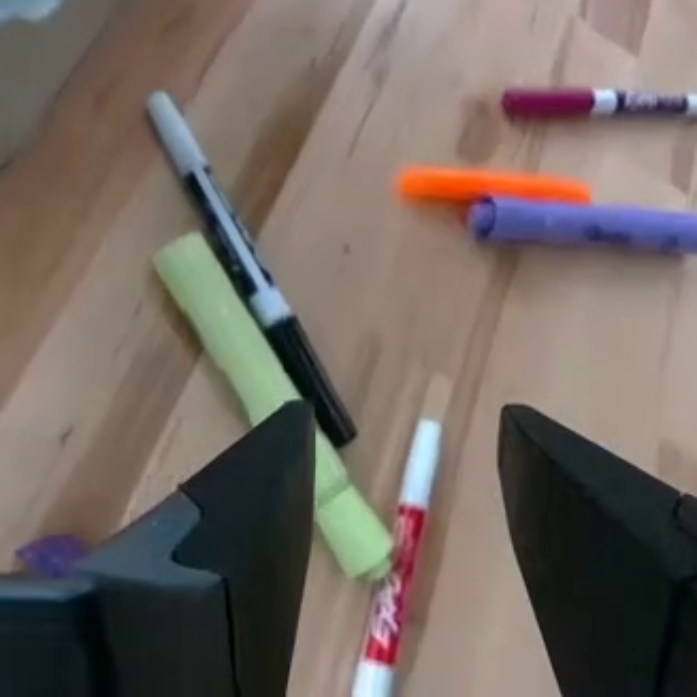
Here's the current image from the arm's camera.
Prompt: In the gripper's frame of reference, is the red marker at 391,591 up or down from the jaws' axis, and how much, in cm? Reply in plain English.
Response: Should be 10 cm down.

Prompt: Find the distance between the red marker at 391,591 and the camera. I need it in cm. Reply in plain English.
Response: Estimated at 22 cm.

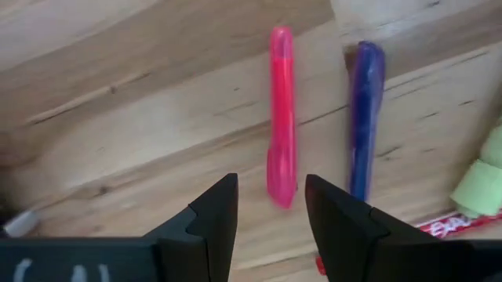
Prompt: In the gripper's frame of reference, is the blue-purple marker at 365,117 up or down from the jaws' axis, and how much, in cm? Reply in plain English.
Response: Should be 3 cm up.

Prompt: Find the distance between the blue-purple marker at 365,117 and the camera. I need it in cm. Reply in plain English.
Response: Estimated at 12 cm.

